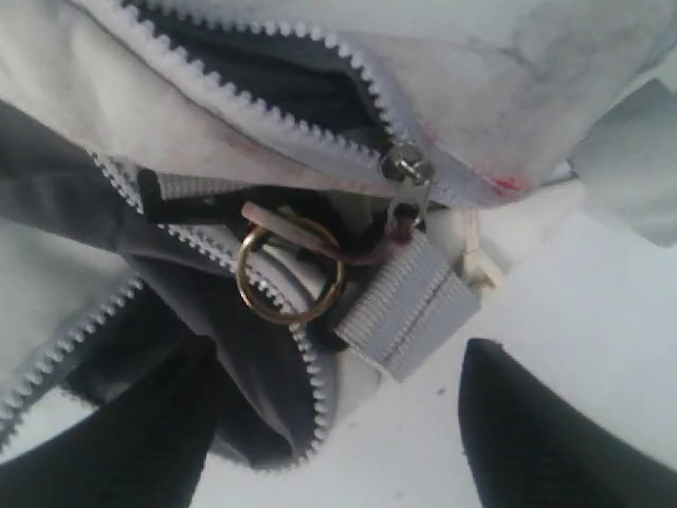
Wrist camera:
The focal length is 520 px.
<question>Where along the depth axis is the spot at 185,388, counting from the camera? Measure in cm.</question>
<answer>approx. 9.2 cm</answer>
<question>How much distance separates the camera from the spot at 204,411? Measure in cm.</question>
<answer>approx. 10.4 cm</answer>
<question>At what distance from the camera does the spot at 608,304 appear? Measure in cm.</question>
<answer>approx. 25.0 cm</answer>
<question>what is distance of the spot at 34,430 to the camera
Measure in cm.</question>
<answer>approx. 17.6 cm</answer>
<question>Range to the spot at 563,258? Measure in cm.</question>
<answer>approx. 24.5 cm</answer>
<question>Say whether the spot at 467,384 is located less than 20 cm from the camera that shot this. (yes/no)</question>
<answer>yes</answer>
